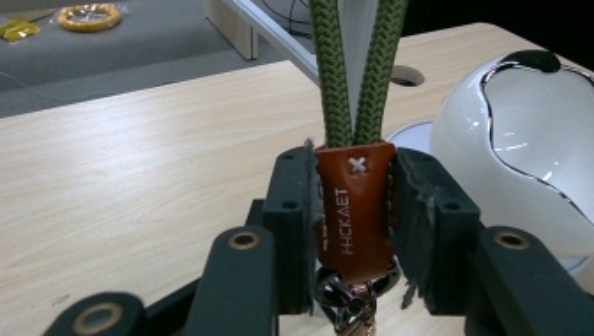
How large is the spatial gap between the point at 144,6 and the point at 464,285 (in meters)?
2.586

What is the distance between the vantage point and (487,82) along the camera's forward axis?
0.732 ft

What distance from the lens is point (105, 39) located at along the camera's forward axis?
1.927m

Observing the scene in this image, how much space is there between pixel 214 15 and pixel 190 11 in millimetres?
331

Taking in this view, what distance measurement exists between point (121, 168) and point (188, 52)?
5.499ft

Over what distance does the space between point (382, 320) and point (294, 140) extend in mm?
184

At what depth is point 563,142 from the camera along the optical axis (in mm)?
278

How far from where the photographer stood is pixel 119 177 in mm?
319

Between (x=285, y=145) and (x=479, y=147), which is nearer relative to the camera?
(x=479, y=147)

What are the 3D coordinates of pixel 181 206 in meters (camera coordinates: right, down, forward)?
(-0.087, 0.028, 0.298)

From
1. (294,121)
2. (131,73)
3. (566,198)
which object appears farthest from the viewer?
(131,73)

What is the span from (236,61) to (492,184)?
5.728ft

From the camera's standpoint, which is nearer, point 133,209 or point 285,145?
point 133,209

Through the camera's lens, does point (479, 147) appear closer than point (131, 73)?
Yes

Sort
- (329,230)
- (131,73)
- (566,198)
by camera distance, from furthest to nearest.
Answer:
(131,73)
(566,198)
(329,230)

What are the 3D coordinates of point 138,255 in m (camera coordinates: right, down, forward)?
(-0.104, 0.058, 0.263)

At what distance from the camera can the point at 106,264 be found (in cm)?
25.8

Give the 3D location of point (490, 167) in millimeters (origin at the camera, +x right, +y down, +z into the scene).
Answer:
(105, 0, 200)

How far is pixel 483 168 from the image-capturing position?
20.5 cm

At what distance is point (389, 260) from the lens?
0.096 meters

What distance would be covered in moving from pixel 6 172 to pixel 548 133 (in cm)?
42.7

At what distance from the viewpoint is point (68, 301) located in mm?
239

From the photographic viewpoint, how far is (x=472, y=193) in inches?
8.45
